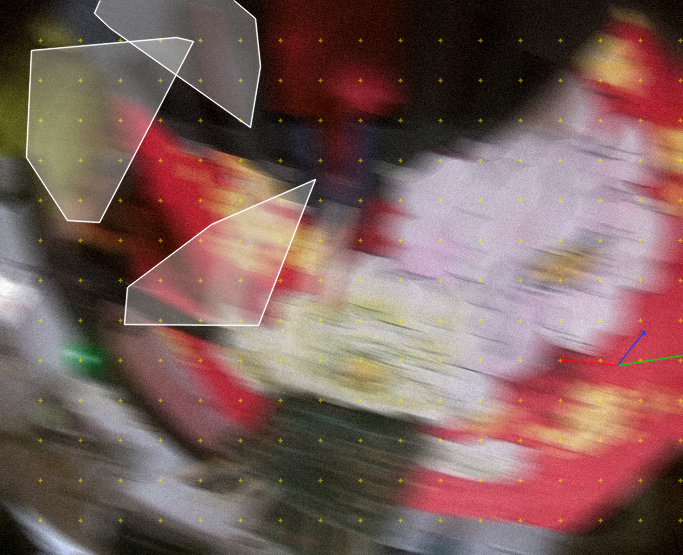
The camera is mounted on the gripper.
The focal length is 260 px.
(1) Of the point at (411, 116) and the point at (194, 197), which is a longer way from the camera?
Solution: The point at (194, 197).
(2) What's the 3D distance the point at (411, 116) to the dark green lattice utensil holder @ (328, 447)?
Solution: About 232 mm.
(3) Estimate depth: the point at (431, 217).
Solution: About 102 mm.
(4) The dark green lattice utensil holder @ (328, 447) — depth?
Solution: About 195 mm.
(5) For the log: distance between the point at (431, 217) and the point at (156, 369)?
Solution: About 570 mm.
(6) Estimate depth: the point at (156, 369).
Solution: About 425 mm.
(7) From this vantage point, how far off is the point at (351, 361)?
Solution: About 178 mm.
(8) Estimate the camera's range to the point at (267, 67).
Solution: About 41 mm.
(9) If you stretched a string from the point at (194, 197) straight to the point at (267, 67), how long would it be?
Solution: About 163 mm.
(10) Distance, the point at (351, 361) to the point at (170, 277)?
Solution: About 241 mm.
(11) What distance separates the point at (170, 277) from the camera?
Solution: About 270 mm.
